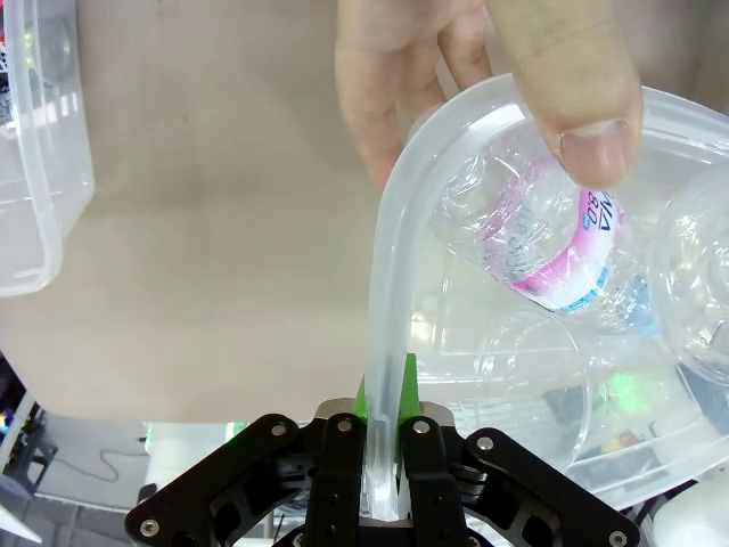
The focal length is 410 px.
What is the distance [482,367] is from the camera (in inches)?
9.41

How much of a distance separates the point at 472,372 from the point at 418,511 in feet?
0.555

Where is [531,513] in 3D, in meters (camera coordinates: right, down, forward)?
(0.040, 0.057, 0.083)

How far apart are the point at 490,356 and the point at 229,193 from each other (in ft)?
0.698

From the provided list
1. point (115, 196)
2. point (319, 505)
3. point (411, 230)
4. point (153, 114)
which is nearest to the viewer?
point (319, 505)

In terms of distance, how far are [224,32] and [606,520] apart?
0.301 metres

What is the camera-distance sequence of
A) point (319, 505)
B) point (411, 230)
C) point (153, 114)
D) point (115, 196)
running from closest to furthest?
point (319, 505) → point (411, 230) → point (153, 114) → point (115, 196)

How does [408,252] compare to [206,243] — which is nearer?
[408,252]

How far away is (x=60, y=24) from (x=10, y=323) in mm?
326

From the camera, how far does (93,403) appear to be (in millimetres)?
421

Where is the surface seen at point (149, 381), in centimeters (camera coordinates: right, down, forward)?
(-23.3, 11.0, 39.8)

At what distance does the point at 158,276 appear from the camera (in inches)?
12.76

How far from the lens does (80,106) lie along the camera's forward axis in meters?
0.234

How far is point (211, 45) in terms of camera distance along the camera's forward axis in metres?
0.228

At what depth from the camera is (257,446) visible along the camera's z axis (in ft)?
0.323

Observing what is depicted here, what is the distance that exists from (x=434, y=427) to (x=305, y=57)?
0.769 ft

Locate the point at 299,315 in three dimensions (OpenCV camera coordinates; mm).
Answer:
(-58, 31, 360)

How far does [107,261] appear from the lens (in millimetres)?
312

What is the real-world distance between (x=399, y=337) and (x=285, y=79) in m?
0.207

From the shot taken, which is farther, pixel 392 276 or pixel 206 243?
pixel 206 243

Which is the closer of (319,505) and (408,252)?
(319,505)

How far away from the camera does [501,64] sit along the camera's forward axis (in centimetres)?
25.0

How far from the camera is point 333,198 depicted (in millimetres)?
299
